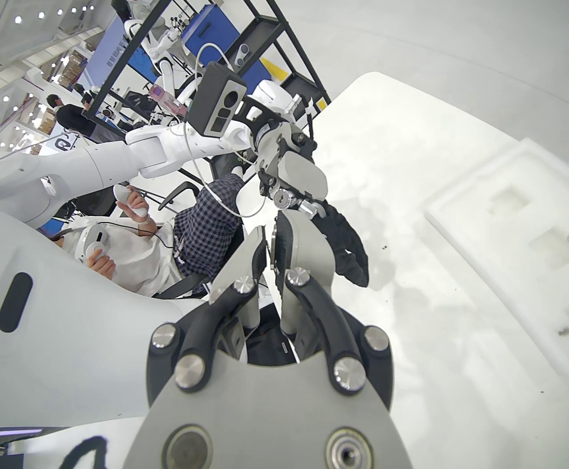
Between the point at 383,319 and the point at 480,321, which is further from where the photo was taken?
the point at 383,319

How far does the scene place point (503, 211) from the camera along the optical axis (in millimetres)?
313

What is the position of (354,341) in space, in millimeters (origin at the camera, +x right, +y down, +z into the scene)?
(24, 37, 66)

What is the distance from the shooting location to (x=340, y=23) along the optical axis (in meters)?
1.78

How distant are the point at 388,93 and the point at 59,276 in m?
0.79

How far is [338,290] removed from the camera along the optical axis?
0.46 m

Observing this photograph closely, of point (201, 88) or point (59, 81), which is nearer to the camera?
point (201, 88)

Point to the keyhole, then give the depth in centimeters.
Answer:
[281,198], 22.9 centimeters

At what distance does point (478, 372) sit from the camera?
11.37 inches

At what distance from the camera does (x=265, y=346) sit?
854 mm

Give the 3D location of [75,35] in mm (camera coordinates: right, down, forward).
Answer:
(-4066, -3822, 3741)

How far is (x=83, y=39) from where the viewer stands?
12.228ft

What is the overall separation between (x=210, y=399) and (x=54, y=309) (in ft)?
1.15

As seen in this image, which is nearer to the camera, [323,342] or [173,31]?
[323,342]

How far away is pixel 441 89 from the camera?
3.465 ft

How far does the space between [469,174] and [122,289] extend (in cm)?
69.3

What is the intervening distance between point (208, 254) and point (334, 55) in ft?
6.18

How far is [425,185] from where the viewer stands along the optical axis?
42.3cm
